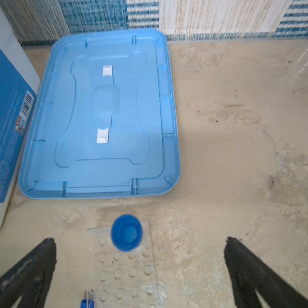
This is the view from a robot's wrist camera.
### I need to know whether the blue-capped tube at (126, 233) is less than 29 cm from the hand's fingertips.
Yes.

